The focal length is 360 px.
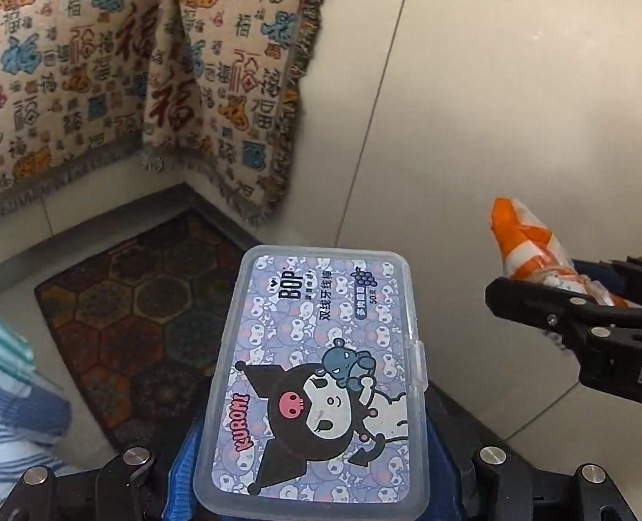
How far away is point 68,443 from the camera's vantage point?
407mm

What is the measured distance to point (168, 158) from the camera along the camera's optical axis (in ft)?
2.110

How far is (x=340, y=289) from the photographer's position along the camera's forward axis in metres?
0.113

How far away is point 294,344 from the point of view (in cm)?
10.0

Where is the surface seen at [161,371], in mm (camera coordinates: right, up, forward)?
(-270, -184, 550)

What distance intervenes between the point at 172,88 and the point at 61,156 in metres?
0.241

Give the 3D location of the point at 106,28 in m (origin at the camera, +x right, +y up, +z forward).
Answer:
(-0.361, 0.411, 0.449)

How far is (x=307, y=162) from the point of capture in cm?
56.1

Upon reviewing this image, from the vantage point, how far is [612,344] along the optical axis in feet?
0.265

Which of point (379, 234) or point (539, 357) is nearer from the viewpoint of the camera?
point (539, 357)

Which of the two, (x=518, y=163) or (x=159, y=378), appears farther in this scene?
(x=159, y=378)

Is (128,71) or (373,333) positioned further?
(128,71)

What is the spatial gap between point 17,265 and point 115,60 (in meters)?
0.438

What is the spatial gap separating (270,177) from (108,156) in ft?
1.084

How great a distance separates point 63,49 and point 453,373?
822mm

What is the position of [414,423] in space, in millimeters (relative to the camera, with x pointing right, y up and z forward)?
(24, -41, 84)

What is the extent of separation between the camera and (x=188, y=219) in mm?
859

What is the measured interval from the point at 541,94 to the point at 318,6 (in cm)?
31.3

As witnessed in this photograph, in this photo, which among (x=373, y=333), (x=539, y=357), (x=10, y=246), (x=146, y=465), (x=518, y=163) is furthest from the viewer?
(x=10, y=246)

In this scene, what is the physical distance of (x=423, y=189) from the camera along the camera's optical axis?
442mm

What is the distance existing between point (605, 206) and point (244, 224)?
63.2cm

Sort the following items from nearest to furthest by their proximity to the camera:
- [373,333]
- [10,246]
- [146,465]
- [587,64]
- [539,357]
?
[146,465] < [373,333] < [587,64] < [539,357] < [10,246]

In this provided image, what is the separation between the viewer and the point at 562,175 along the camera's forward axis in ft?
1.025
